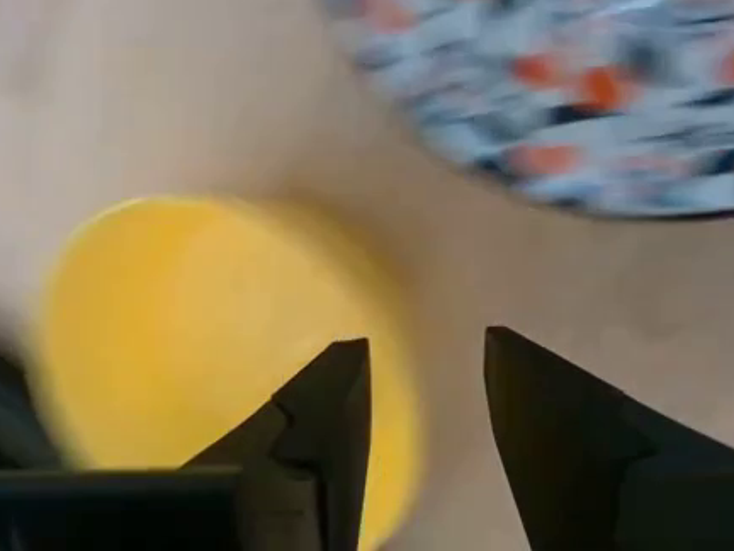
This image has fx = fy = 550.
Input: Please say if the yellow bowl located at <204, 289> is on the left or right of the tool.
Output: left
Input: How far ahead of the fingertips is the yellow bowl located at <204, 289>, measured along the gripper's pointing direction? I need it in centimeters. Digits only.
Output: 9.3
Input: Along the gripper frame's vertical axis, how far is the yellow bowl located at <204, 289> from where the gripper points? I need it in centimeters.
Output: down 2.9
